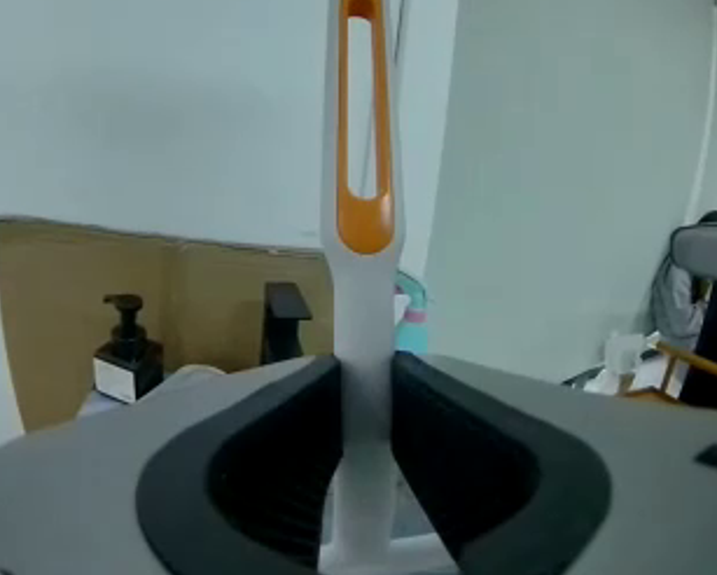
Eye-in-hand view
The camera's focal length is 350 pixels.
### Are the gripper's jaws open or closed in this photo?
The jaws are closed around an object.

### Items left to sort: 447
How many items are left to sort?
447 items

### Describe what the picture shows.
A gripper with black fingers holds a white and orange handle upright in a room, with pale walls, a brown panel and a few items in the background.

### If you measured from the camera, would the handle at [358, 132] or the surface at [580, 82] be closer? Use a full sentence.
Comparing how far the handle at [358, 132] and the surface at [580, 82] are from the camera, the nearer is the handle at [358, 132].

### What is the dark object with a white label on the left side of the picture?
It is a black pump bottle.

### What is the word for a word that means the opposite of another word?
An antonym

